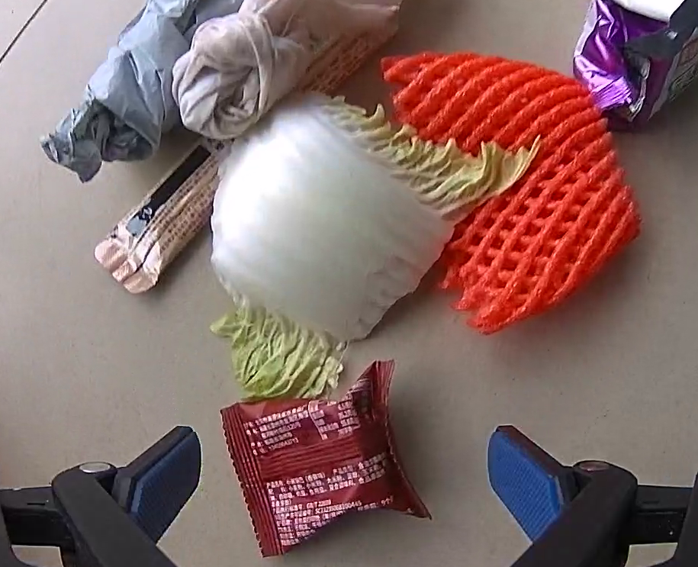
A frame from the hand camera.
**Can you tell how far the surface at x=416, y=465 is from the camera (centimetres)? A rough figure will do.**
approx. 20 cm

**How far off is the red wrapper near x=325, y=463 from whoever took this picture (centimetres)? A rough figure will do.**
approx. 18 cm

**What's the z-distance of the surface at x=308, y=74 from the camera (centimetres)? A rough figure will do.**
approx. 20 cm

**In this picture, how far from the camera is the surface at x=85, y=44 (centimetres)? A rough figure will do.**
approx. 23 cm

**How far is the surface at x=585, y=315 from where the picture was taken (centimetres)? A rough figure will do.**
approx. 21 cm

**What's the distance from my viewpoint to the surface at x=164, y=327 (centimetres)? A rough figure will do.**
approx. 21 cm

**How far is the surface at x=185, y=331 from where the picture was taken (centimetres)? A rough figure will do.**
approx. 21 cm

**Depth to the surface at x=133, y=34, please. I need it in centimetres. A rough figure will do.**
approx. 19 cm

